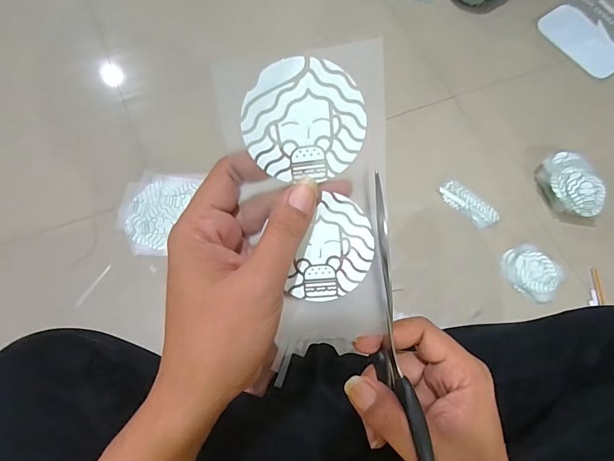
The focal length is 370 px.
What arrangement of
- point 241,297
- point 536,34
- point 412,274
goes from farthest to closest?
point 536,34
point 412,274
point 241,297

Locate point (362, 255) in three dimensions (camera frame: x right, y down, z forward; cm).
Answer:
(3.4, 1.5, 22.6)

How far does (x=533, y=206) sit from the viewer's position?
68.6cm

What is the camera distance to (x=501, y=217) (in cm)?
66.2

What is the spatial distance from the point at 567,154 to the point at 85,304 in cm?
84.4

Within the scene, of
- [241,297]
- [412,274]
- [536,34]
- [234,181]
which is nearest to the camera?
[241,297]

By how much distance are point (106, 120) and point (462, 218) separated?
2.167ft

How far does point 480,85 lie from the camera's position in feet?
2.518

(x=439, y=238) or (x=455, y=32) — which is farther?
(x=455, y=32)

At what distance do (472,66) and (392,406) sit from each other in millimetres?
792

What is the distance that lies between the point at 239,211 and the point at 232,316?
0.065 m

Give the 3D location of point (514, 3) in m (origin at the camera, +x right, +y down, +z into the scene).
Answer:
(0.485, -0.529, 0.866)

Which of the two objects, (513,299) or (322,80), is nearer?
(322,80)

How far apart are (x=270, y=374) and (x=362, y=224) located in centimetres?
31.3

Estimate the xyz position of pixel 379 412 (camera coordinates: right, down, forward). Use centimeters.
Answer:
(4.3, 10.8, 22.0)

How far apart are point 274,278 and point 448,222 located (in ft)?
1.713

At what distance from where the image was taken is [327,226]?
0.754 feet

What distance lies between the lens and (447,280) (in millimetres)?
613

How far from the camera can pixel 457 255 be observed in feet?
2.057

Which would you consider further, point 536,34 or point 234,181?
point 536,34

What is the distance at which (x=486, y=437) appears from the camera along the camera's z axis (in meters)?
0.231

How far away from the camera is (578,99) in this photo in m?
0.810

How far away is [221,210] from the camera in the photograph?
0.212m
